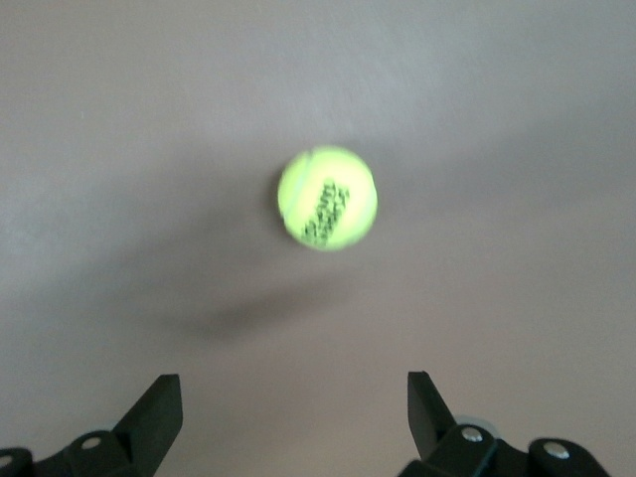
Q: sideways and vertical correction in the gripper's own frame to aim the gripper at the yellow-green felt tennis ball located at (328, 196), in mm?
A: right by 17 mm, then up by 78 mm
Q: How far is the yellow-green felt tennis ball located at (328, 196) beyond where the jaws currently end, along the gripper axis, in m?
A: 0.082 m
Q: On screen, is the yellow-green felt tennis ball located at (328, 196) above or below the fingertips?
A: above
